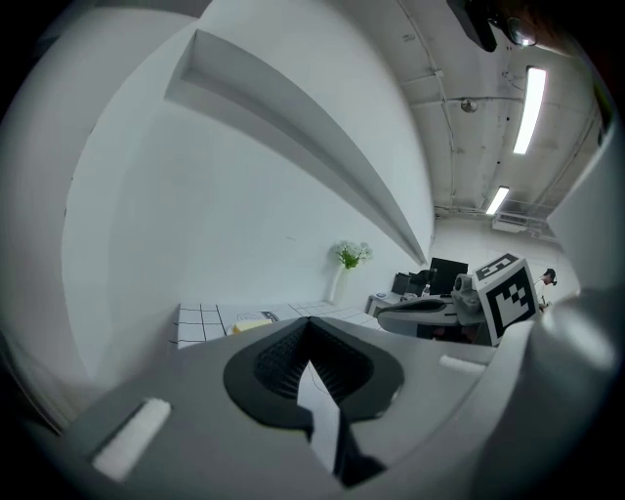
larger camera distance the surface at (217, 334) or the surface at (366, 186): surface at (366, 186)
camera range to the surface at (419, 254) (centimeters): 257.4
camera depth of the surface at (239, 132) (centimeters): 38.5
the surface at (333, 146) camera range (centimeters): 56.3
camera-nearest of the surface at (372, 228) and the surface at (275, 200): surface at (275, 200)
